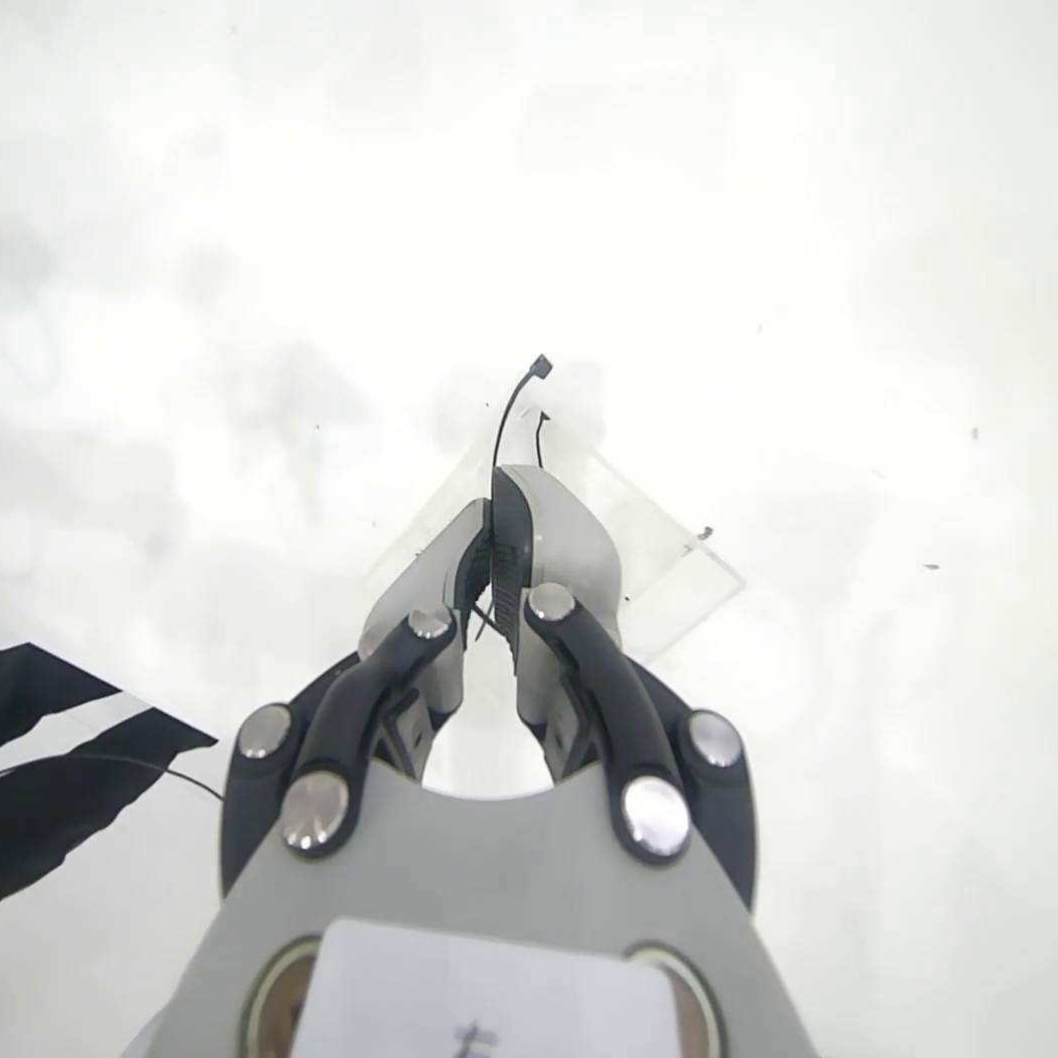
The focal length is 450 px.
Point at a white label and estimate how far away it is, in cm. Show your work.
Position in the image: (391, 990)
Edges: (310, 988), (670, 988)
Size in pixels = 670 - 310 = 360 px
True size ≈ 3.7 cm
Depth = focal length * true size / size in pixels = 450 * 3.7 / 360 = 4.6 cm
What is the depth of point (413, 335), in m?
0.18
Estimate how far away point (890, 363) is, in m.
0.15
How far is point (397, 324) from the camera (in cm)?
18.4
